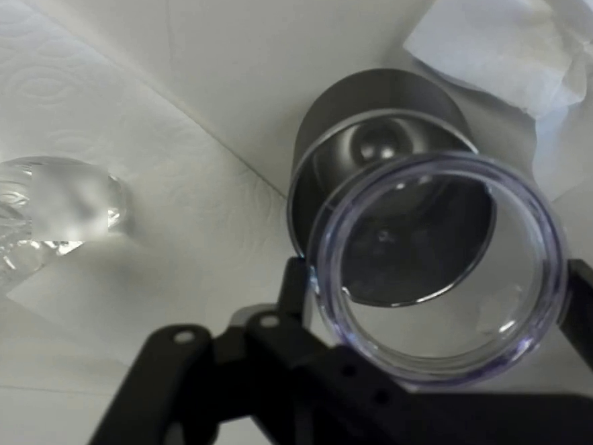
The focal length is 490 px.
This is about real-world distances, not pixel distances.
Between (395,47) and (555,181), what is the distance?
0.405ft

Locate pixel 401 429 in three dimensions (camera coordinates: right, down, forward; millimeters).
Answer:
(16, 32, 74)

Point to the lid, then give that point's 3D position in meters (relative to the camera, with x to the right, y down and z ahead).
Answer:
(450, 328), at (0.106, 0.072, 0.329)

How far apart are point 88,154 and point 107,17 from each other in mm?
79

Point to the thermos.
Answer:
(380, 91)

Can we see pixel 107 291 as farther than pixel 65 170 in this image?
Yes

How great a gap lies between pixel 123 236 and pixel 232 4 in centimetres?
16.1

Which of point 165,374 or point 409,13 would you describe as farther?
point 409,13

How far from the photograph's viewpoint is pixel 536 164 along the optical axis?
271 mm

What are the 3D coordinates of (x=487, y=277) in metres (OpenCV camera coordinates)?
(0.123, 0.036, 0.309)

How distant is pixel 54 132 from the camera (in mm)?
302

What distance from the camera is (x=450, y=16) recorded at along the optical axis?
0.242m

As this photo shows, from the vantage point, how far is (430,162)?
15.1 cm

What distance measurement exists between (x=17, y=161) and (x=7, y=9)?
8.6cm

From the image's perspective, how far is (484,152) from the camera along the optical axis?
279 mm

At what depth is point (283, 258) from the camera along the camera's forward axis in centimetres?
32.6

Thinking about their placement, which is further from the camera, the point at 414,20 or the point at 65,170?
the point at 65,170

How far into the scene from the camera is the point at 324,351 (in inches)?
3.92

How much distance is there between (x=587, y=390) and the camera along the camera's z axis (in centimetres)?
35.2
